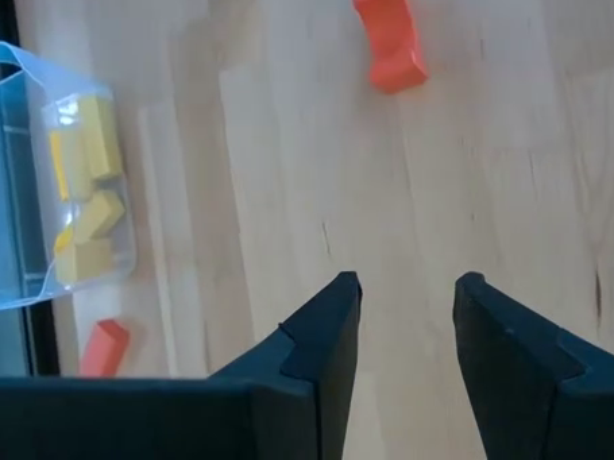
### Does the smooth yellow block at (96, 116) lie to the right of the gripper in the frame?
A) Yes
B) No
B

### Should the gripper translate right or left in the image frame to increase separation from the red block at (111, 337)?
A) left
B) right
B

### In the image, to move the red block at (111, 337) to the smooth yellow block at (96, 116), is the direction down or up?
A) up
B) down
A

